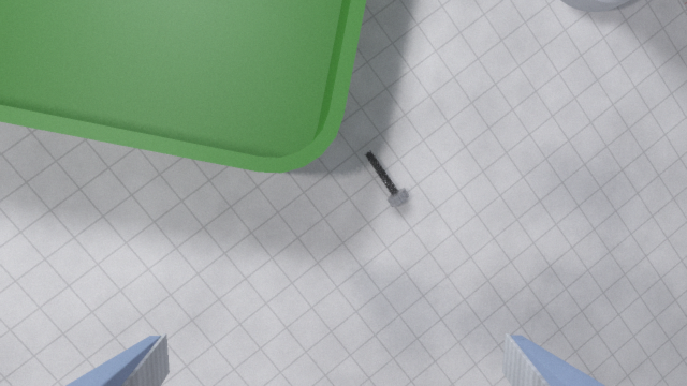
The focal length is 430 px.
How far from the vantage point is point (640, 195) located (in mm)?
319

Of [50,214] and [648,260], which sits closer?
[50,214]

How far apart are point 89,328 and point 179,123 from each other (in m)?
0.14

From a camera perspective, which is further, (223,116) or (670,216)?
(670,216)

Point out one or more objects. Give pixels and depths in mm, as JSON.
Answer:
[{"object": "bolt", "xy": [388, 181], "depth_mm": 284}]

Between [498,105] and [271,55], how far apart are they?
160 mm

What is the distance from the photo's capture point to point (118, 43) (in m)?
0.26

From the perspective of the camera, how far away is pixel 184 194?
0.28m

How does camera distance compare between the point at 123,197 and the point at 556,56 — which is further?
the point at 556,56

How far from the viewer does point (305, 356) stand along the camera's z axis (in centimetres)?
29.1

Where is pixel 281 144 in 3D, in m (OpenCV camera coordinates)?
(-0.040, -0.032, 0.279)

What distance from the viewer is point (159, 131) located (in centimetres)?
26.8

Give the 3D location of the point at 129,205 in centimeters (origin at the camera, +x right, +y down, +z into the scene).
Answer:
(-13.6, 0.8, 27.1)

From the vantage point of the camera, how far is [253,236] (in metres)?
0.28

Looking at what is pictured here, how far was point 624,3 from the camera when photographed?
12.20 inches

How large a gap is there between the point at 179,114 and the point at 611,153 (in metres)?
0.30

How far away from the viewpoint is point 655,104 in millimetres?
317

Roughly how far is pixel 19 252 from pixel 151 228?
0.259 feet
